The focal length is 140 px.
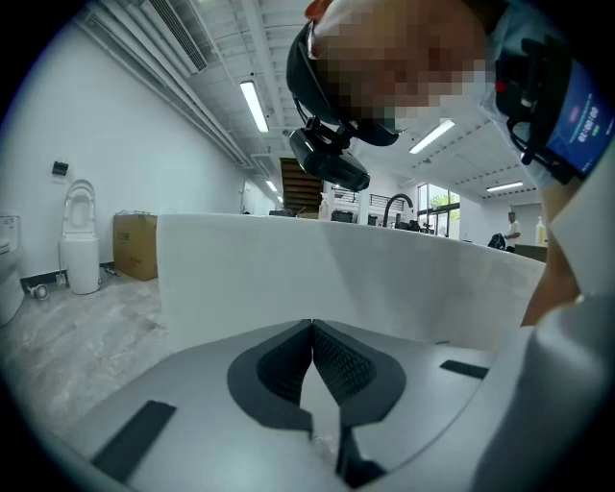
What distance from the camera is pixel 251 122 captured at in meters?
2.422

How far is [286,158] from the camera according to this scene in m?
3.710

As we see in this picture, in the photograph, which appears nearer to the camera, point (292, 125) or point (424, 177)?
point (292, 125)

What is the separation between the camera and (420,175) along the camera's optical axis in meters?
3.444

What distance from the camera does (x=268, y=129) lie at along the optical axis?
229.1cm

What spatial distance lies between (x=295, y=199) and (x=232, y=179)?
7.168 ft

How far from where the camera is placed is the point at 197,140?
6.799ft

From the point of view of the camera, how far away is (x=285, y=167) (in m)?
4.036

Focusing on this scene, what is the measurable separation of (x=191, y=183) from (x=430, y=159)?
4989mm

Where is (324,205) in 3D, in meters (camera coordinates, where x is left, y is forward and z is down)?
(-0.086, 0.875, -0.262)

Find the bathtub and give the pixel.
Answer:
[287, 269]

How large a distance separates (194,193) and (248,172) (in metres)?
2.623

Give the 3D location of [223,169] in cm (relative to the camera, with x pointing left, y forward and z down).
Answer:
(226.0, 318.4, -202.9)

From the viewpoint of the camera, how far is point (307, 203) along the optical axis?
5.063 meters

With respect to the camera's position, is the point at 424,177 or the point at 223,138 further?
the point at 424,177

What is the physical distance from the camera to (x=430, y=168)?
3159 mm

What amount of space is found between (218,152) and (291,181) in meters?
2.301

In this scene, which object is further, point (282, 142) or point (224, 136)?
point (282, 142)
